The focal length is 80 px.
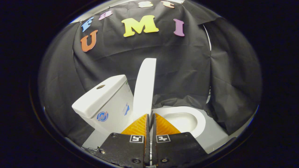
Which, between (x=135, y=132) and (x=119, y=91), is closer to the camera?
(x=135, y=132)

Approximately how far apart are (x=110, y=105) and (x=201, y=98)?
1212mm

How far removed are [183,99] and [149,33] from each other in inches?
46.61

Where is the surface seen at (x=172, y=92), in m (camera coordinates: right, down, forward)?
(0.304, 0.126, 1.105)

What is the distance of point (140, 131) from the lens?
81 mm

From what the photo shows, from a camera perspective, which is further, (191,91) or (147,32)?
(191,91)

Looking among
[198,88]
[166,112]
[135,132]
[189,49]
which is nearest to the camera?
[135,132]

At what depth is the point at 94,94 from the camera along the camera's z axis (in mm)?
215

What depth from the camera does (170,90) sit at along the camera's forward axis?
1.100m

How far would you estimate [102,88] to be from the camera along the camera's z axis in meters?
0.264

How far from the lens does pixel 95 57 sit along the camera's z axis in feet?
2.325

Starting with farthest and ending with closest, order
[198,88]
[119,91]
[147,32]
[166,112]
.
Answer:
[198,88] → [147,32] → [166,112] → [119,91]

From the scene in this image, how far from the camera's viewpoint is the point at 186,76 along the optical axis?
3.177ft

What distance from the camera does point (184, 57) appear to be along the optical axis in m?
0.821

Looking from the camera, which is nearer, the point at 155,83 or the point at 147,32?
the point at 147,32

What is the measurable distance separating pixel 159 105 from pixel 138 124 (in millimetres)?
1153

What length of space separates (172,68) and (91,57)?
3.650 ft

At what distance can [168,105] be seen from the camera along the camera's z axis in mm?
1175

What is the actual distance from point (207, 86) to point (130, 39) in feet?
4.052

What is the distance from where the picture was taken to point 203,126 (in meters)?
0.305

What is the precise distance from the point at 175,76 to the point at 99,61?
1.037 meters

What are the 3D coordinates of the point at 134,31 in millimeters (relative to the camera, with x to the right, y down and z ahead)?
(-187, -675, 602)

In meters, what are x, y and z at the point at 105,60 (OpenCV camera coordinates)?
(-0.583, -0.350, 0.767)
